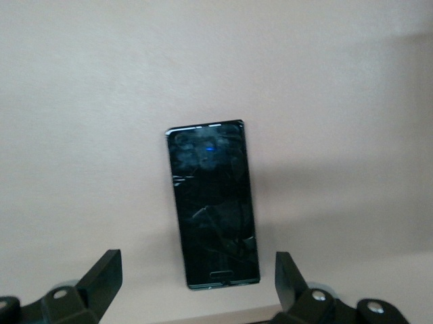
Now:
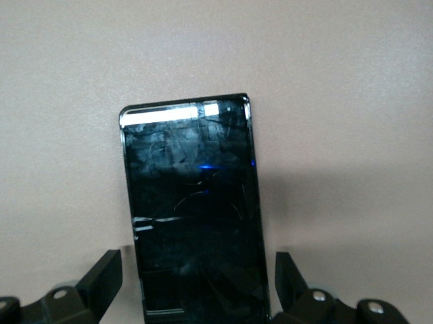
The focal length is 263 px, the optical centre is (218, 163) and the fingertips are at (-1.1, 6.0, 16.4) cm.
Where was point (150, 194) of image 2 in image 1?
[185, 180]
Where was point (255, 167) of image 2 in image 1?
[248, 164]
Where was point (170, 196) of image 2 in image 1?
[197, 182]
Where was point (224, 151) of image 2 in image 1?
[229, 154]
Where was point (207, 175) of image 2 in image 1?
[219, 169]
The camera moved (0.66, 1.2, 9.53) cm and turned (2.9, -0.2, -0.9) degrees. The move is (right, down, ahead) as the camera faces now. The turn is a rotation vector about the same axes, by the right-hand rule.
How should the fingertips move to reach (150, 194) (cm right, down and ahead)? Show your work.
Match in image 1: (185, 180)
Lens distortion: small
Without the rotation = (185, 180) rotated by (-2.9, 0.2, 0.9) degrees = (185, 193)
Shift in x = 185 - 150 = 35 px
Pixels from centre = 185 - 218 = -33 px
Depth = (focal length * move right - pixels from centre * move ahead) / shift = (263 * 0.66 - (-33) * 9.53) / 35 = (173.58 - (-314.49)) / 35 = 488.07 / 35 = 13.9 cm
Right of the camera = (x - centre x) * depth / focal length = (150 - 218) * 13.9 / 263 = -3.6 cm
Down from the camera = (y - centre y) * depth / focal length = (194 - 163) * 13.9 / 263 = 1.6 cm
Offset = (right, down, depth) - fingertips = (-3.6, 1.6, 13.9) - (-1.1, 6.0, 16.4) = (-2.5, -4.4, -2.5) cm
Would closing now pinch that exact spot? no
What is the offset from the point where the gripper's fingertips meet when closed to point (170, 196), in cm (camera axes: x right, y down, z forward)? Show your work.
Match in image 1: (197, 182)
Lens distortion: small
Without the rotation = (197, 182) rotated by (-2.9, 0.2, 0.9) degrees = (197, 195)
Shift in x = 197 - 170 = 27 px
Pixels from centre = 197 - 218 = -21 px
Depth = (focal length * move right - pixels from centre * move ahead) / shift = (263 * 0.66 - (-21) * 9.53) / 27 = (173.58 - (-200.13)) / 27 = 373.71 / 27 = 13.8 cm
Right of the camera = (x - centre x) * depth / focal length = (170 - 218) * 13.8 / 263 = -2.5 cm
Down from the camera = (y - centre y) * depth / focal length = (196 - 163) * 13.8 / 263 = 1.7 cm
Offset = (right, down, depth) - fingertips = (-2.5, 1.7, 13.8) - (-1.1, 6.0, 16.4) = (-1.4, -4.3, -2.6) cm
Would closing now pinch that exact spot? no
